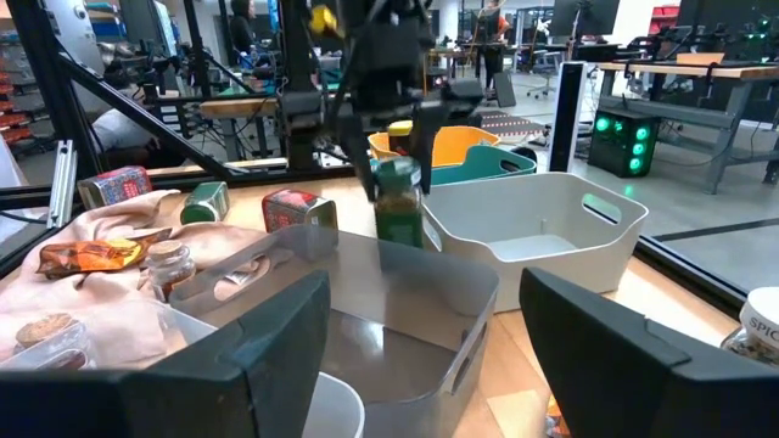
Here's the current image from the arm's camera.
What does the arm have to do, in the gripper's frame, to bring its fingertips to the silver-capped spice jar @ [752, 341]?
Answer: Right: 16.7 cm, down: 6.7 cm, forward: 6.2 cm.
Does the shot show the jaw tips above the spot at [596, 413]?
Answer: Yes.
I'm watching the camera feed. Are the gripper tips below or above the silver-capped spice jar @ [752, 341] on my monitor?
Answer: Above.
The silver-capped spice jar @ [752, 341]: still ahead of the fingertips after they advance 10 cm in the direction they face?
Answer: No.
